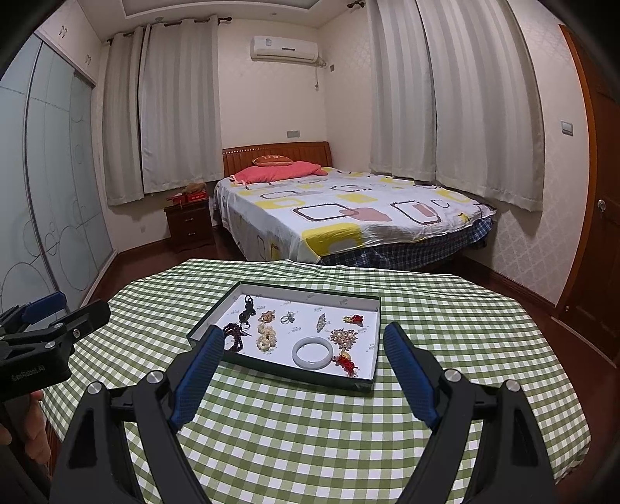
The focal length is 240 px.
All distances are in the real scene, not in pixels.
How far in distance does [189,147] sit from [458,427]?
2701 millimetres

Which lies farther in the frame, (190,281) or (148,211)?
(148,211)

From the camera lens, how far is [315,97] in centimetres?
251.4

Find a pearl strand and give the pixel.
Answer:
[266, 336]

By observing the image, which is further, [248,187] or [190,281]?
[248,187]

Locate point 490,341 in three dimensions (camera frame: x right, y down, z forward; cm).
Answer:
(38.0, 15.1, 34.9)

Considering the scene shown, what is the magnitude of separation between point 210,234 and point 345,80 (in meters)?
2.342

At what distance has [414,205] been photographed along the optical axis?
1.110 m

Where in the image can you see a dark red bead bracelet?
(237, 335)

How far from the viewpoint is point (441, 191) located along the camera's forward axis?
55.84 inches

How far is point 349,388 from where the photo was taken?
31.5 cm

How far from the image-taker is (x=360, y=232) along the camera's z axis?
2.596 ft

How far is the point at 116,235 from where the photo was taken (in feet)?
6.850

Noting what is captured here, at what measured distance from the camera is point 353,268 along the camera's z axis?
698 millimetres

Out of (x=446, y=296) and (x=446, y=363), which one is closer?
(x=446, y=363)

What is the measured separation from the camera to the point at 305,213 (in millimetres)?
949

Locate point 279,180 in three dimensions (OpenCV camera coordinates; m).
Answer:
(-0.209, -0.804, 2.145)

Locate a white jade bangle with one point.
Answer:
(312, 352)

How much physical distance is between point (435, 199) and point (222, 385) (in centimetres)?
141.1

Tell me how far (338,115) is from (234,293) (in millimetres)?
2797
